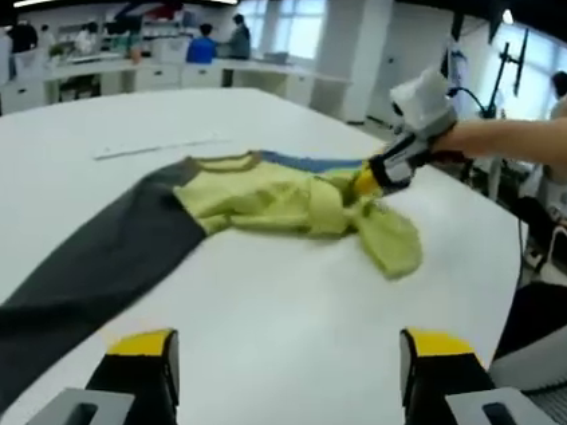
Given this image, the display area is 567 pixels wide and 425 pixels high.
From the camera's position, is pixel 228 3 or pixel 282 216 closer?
pixel 282 216

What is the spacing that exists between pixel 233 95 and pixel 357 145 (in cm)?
56.0

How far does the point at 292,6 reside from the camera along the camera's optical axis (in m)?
4.378

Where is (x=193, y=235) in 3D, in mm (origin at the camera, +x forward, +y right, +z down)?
(294, -96, 24)

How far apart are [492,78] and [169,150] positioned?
4472mm

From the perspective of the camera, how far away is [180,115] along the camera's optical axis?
0.676m

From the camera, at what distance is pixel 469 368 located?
0.221ft

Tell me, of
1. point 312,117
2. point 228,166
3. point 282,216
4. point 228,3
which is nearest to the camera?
point 282,216

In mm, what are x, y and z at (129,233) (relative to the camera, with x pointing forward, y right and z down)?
(274, -166, 23)

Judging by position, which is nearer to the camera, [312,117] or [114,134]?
[114,134]

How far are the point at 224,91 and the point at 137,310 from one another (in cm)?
101.9

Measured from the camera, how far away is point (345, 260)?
305 mm

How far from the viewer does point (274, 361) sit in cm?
19.3

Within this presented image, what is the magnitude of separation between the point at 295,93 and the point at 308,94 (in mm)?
224

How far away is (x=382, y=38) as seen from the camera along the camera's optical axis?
367.9 cm

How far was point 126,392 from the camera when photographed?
0.205ft

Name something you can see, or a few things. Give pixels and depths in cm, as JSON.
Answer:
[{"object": "table", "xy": [290, 339], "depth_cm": 21.1}]

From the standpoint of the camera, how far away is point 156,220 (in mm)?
302
